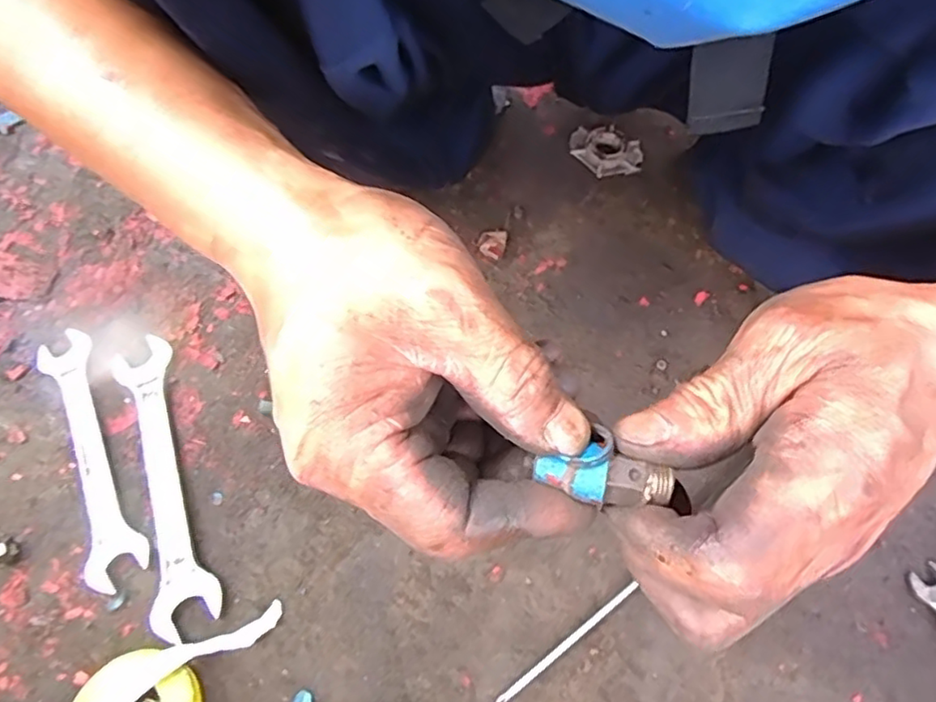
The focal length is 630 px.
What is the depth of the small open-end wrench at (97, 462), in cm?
45.8
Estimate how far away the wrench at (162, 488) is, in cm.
45.3
